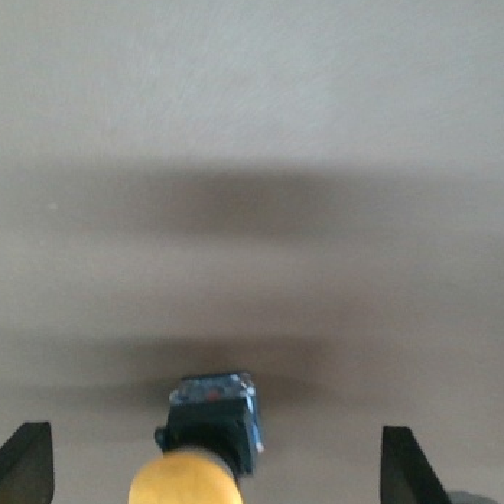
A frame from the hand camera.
To aim at the yellow button located at [192, 496], where should the TCP go, across and up or down? (Unit: cm) 1.0cm to the left / 2.3cm down
How far in front of the tool tip does the yellow button located at [192, 496] sit along the tool axis, ignoring sideways offset? (Unit: cm) approx. 0.9cm
